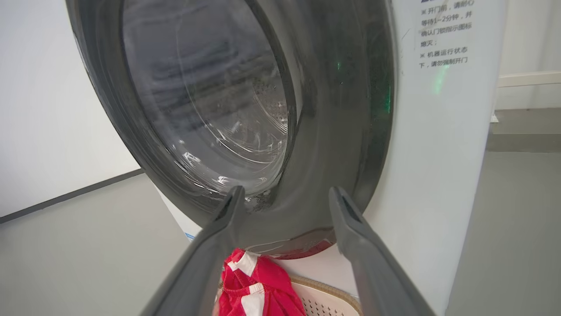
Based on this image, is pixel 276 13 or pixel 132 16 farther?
pixel 132 16

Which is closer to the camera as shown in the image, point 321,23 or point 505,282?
point 321,23

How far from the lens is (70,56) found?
48.80 inches

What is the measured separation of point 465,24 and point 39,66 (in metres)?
1.822

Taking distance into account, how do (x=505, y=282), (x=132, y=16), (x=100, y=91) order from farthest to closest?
(x=505, y=282)
(x=100, y=91)
(x=132, y=16)

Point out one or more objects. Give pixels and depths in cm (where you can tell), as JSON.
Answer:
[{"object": "clothes", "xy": [253, 285], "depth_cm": 35.1}, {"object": "door", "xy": [333, 131]}, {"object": "white wall", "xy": [53, 110]}]

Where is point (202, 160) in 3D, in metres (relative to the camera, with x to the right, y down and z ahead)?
(-0.135, 0.008, 0.381)

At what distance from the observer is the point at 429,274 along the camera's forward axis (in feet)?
0.733

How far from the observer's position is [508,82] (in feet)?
2.282

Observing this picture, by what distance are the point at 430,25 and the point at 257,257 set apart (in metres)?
0.370

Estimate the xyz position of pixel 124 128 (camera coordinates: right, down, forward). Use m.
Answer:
(-0.270, -0.048, 0.372)

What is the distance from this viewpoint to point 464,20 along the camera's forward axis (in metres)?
0.119

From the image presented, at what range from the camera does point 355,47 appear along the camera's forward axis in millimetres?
161

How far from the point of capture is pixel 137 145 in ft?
1.259

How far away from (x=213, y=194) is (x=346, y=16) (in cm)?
30.1

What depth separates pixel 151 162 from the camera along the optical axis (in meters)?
0.387

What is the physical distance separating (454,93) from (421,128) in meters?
0.031

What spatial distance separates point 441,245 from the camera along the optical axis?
0.199m
